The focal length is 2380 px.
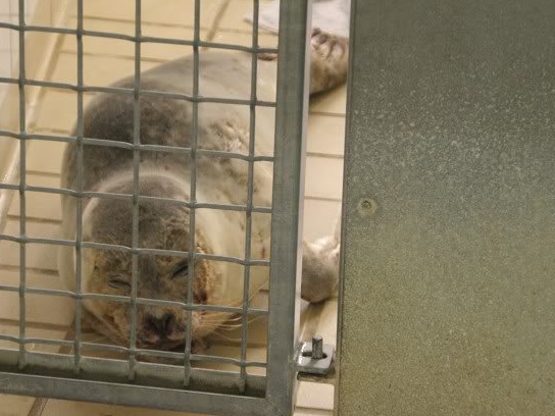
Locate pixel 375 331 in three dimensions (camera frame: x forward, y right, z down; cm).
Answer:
(441, 18, 23)

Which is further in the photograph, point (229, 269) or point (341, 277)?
point (229, 269)

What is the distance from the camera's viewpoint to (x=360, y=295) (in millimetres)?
4378

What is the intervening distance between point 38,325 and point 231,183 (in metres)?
0.62

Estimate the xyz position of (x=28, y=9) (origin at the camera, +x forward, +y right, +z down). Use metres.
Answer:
(7.67, -0.81, -0.64)

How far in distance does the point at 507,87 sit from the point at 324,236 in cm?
249

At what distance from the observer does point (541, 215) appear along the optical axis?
13.8 ft

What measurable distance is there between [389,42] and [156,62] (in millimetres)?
4131

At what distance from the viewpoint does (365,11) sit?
4.07 metres

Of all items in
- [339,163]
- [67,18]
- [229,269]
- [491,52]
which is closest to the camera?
[491,52]

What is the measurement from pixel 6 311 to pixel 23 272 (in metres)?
1.55

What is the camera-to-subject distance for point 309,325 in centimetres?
595

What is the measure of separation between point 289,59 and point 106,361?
83cm

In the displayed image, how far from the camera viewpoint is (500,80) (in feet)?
13.3

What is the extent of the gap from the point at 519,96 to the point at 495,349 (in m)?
0.53

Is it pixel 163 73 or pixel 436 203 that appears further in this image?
pixel 163 73

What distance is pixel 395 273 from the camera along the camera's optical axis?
14.2 feet

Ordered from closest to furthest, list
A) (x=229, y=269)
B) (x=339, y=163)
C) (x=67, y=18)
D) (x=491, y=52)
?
(x=491, y=52) → (x=229, y=269) → (x=339, y=163) → (x=67, y=18)

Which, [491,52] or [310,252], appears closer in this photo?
[491,52]

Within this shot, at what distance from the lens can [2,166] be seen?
6.95 m

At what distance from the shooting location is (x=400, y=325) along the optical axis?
14.4ft

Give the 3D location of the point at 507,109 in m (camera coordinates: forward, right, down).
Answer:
(4.10, 0.40, -0.17)

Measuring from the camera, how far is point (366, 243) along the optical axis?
14.1 ft
